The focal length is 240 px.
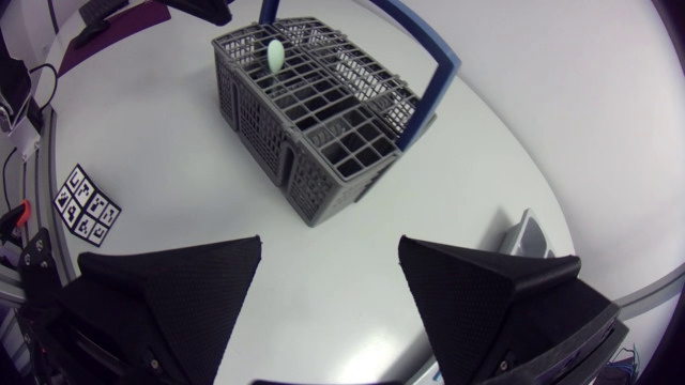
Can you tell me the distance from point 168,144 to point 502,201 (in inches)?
22.07

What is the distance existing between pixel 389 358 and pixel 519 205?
0.402 meters

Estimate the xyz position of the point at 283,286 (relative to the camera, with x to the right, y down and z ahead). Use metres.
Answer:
(-0.051, 0.109, 0.231)

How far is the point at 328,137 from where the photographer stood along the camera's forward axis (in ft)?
0.617

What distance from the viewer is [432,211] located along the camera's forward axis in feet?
1.071

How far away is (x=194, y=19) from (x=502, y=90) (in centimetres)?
79.4

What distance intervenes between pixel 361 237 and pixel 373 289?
6.2 cm

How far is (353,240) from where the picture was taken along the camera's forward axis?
0.276 meters

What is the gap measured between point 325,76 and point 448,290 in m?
0.212

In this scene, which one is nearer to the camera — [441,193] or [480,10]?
[441,193]

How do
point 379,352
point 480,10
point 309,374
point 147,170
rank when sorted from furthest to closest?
point 480,10 → point 147,170 → point 379,352 → point 309,374

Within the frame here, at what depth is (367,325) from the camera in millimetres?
231

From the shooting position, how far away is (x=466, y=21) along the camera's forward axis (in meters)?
0.464

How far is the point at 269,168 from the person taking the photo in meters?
0.265

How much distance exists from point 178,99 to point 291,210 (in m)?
0.245

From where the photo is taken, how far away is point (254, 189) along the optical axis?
0.892ft

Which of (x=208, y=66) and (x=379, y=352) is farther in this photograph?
(x=208, y=66)

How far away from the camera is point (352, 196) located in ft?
0.794

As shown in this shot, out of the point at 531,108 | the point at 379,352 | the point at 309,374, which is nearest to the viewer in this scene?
the point at 309,374

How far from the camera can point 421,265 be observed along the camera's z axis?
8.5cm

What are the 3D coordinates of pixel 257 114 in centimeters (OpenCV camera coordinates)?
(-7.1, -6.2, 21.8)

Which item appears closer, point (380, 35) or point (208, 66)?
point (208, 66)

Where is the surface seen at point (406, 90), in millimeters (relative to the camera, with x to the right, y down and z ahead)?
(80, -98, 244)
